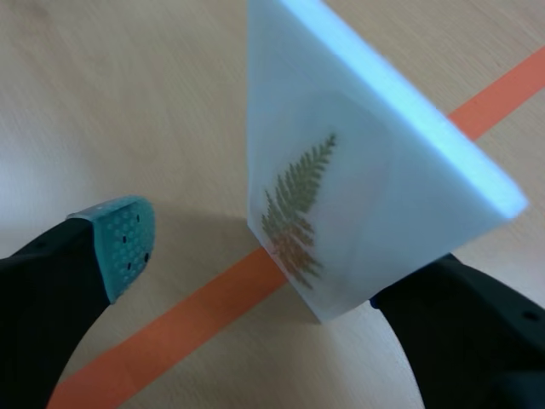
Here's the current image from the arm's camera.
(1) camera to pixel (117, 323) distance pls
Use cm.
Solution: I'd estimate 14.6cm.
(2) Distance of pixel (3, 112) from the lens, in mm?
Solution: It's about 189mm away.
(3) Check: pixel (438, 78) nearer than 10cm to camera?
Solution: No
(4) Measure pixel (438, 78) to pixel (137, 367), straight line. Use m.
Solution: I'd say 0.228m.
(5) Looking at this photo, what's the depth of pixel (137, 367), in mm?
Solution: That's 139mm.
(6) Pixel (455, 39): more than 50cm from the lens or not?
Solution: No
